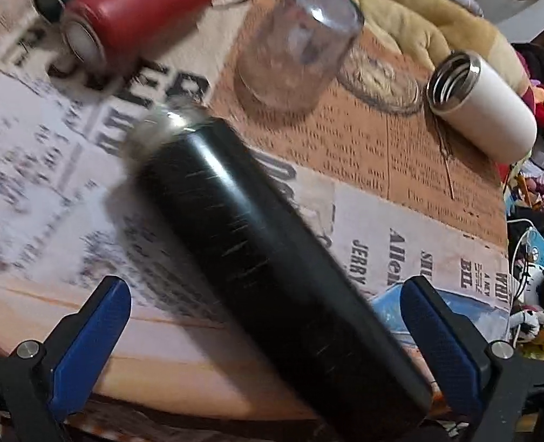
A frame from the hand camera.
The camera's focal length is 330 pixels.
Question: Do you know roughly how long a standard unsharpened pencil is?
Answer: About 19 centimetres

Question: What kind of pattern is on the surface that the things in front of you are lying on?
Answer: It is printed with lettering, butterflies and plant-like designs.

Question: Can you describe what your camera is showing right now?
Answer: A shiny black flask lies in front of my gripper's blue fingertips on a surface printed with letters and butterflies, with a red item, a clear cup and a white flask behind it.

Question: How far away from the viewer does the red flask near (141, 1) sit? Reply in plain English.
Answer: The red flask near (141, 1) sits about 16.1 centimetres away.

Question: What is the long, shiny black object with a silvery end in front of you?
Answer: A black flask

